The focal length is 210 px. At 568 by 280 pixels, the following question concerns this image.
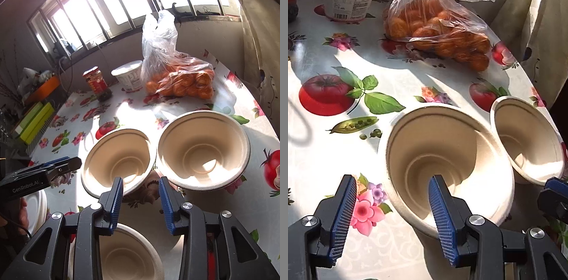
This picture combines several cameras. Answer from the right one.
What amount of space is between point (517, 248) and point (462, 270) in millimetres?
137

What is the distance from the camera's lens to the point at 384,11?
1.284 ft

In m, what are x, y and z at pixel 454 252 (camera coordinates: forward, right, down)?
(0.069, 0.011, 0.042)

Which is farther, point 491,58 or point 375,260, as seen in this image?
point 491,58

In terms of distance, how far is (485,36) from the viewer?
34.4 centimetres

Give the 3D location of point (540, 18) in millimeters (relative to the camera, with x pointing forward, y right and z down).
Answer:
(420, 309, -300)

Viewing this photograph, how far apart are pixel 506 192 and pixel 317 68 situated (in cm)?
26.5

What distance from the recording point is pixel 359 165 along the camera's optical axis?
193 millimetres

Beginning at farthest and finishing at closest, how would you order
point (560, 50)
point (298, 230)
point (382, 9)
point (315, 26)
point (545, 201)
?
point (560, 50), point (382, 9), point (315, 26), point (545, 201), point (298, 230)

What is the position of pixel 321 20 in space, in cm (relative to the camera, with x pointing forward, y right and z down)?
(30.2, -18.8, -22.1)

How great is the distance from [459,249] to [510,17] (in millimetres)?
729

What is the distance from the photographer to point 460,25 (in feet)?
1.06

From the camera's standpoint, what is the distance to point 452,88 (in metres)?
0.31

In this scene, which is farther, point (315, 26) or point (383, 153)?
point (315, 26)

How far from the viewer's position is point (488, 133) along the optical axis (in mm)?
213

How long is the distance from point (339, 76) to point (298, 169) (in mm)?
135

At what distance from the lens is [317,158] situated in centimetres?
17.9

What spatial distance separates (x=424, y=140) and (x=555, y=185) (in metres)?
0.14

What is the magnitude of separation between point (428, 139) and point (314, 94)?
0.14 meters

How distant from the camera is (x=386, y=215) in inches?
7.05

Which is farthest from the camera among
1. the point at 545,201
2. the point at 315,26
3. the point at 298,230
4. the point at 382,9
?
the point at 382,9

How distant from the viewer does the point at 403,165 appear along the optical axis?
19.7cm

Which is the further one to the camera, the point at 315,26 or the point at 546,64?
the point at 546,64
